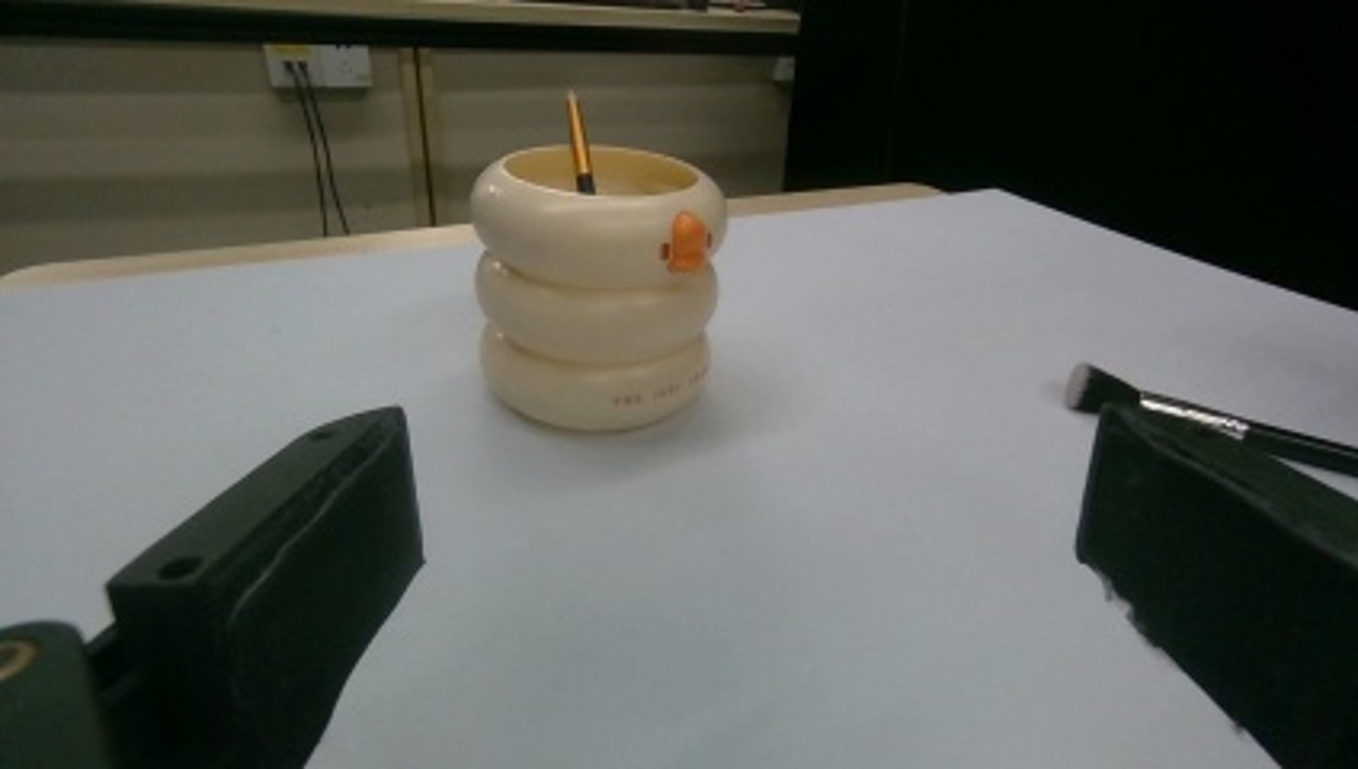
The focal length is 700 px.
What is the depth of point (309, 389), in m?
0.304
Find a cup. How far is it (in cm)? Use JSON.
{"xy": [597, 277], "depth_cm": 25.1}
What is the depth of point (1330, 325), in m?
0.460
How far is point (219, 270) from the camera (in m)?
0.396
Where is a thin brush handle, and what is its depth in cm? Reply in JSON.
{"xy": [1340, 453], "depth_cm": 30.9}
